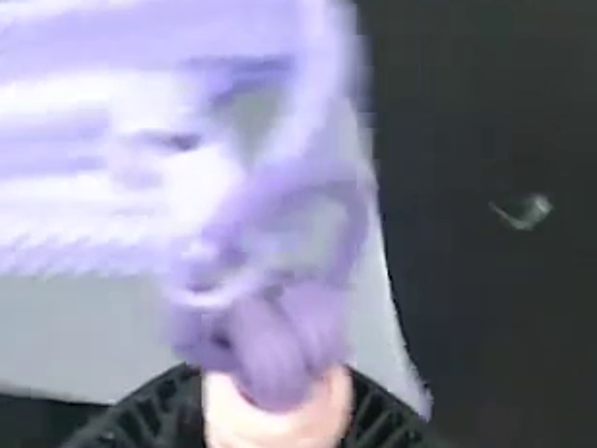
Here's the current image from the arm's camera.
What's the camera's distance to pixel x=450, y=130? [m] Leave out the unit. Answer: 0.322
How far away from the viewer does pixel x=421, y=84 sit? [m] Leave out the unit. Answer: 0.322
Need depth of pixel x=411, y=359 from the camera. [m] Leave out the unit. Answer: 0.311
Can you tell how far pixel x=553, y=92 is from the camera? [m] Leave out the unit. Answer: 0.331
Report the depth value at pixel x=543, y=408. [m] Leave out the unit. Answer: 0.318
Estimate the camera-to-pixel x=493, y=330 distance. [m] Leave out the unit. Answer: 0.318
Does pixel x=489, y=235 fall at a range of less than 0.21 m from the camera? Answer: No.
